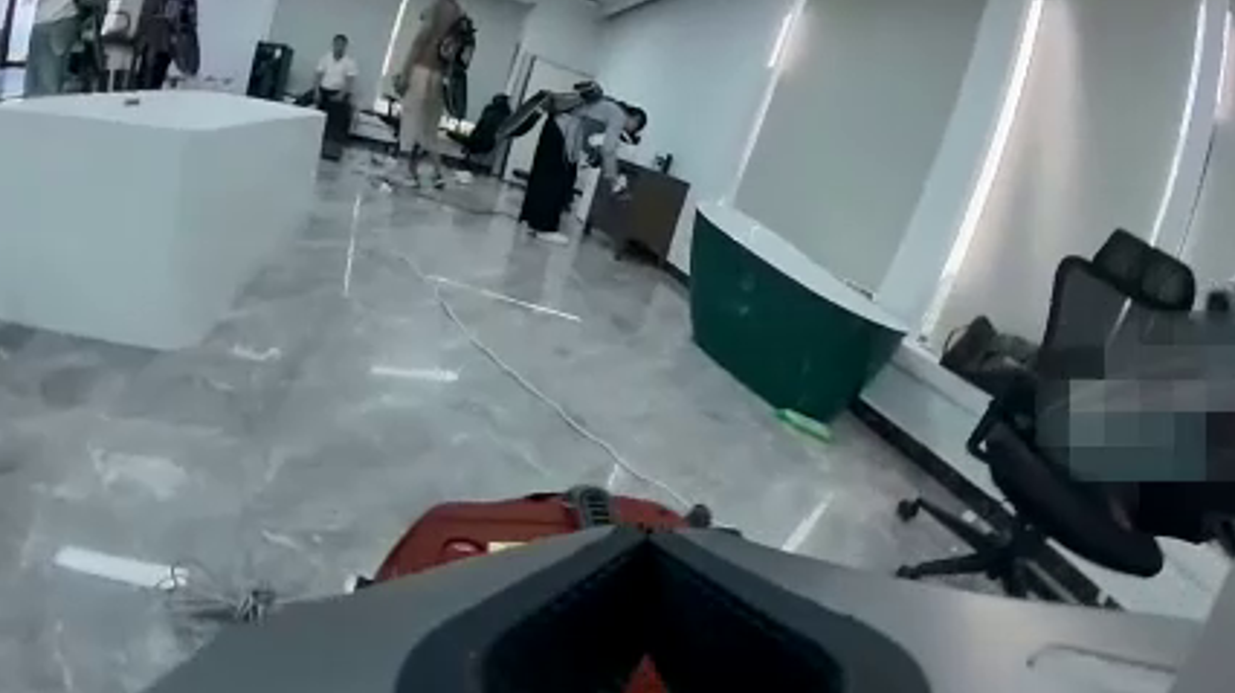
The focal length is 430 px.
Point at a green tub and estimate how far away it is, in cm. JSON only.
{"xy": [804, 323], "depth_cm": 163.8}
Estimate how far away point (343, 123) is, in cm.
460.0
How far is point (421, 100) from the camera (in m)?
3.279
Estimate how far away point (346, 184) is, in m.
2.969
